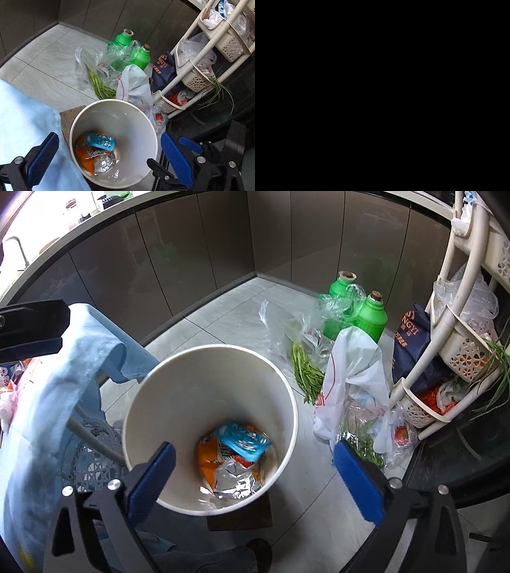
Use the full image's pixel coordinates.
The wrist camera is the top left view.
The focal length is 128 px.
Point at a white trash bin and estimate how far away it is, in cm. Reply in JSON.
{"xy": [135, 113], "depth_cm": 31.0}
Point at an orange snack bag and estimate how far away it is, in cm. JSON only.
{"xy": [84, 156], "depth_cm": 38.4}
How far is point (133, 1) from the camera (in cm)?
75.9
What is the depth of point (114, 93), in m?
0.816
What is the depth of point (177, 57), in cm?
66.9
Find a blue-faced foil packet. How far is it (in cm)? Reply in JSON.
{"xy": [100, 142], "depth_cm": 40.6}
